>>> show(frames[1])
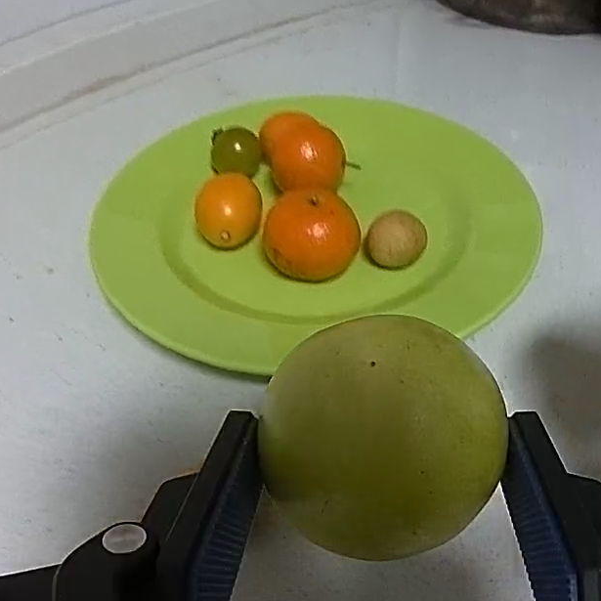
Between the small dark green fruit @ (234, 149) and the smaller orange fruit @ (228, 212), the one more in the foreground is the smaller orange fruit.
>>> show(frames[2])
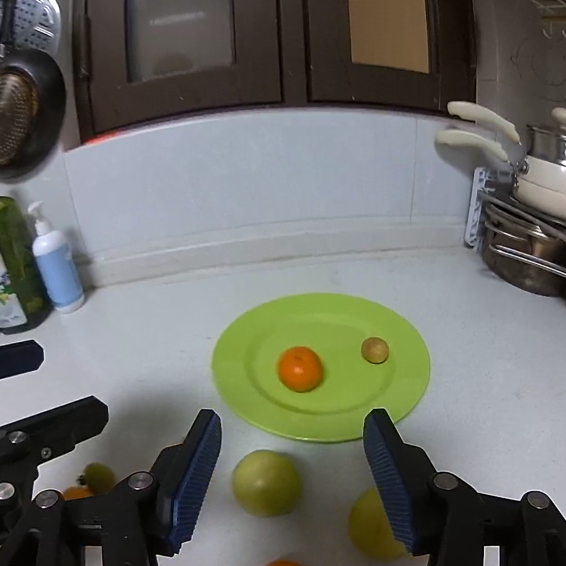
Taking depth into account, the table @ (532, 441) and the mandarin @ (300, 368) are 238 mm apart.
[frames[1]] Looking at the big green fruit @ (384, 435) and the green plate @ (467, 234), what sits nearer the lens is the big green fruit.
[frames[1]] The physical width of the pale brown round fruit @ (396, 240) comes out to 28 mm.
